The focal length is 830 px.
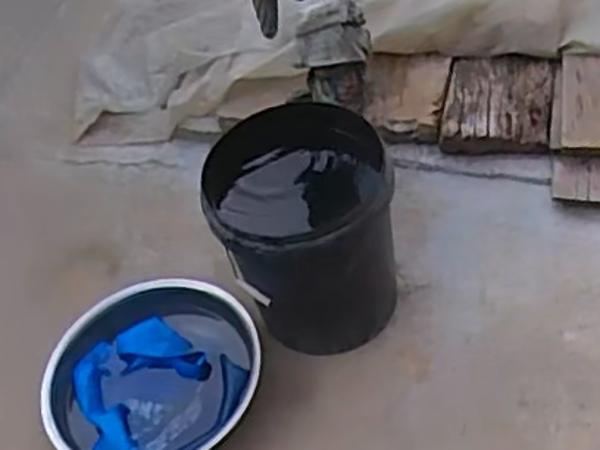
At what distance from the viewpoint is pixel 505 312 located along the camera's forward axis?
1434mm

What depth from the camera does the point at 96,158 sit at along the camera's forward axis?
1.80 meters

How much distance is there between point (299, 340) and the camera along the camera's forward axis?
1.41 meters

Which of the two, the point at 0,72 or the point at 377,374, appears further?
the point at 0,72

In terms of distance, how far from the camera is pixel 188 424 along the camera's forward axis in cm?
133.4

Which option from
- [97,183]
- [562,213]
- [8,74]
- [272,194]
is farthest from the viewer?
[8,74]

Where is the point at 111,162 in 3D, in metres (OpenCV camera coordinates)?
(-0.406, -0.134, 1.782)

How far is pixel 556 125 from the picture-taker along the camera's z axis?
5.237 feet

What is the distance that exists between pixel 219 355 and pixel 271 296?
0.15m

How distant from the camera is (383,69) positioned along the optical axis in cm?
175.0

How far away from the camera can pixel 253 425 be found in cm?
134.7

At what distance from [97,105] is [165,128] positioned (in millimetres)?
199

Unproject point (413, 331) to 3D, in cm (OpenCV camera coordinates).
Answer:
(19.8, 18.6, 143.8)

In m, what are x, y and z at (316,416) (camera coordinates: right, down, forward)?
(0.028, 0.315, 1.356)

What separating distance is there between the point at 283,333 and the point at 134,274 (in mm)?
343

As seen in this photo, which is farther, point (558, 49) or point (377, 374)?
point (558, 49)

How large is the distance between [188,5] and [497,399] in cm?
127.1

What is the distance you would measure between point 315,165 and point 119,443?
540 millimetres

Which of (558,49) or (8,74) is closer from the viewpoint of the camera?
(558,49)

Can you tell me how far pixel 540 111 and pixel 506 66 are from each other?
13.9 centimetres

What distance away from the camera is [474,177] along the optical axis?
5.309 feet

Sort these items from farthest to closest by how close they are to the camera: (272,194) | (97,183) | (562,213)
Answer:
(97,183) > (562,213) > (272,194)

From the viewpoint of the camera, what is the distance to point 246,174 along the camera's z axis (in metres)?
1.30
